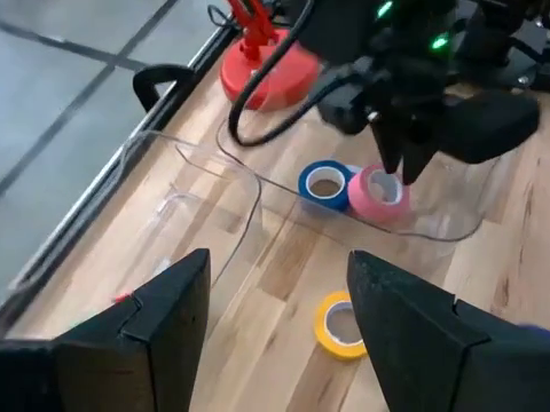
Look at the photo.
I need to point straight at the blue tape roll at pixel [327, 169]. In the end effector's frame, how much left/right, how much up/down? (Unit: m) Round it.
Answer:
0.08 to the right, 0.05 down
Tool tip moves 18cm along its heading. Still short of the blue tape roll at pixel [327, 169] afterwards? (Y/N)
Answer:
Y
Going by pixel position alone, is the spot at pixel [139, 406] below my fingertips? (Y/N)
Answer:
Y
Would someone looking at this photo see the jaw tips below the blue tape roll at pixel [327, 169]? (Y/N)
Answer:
Y
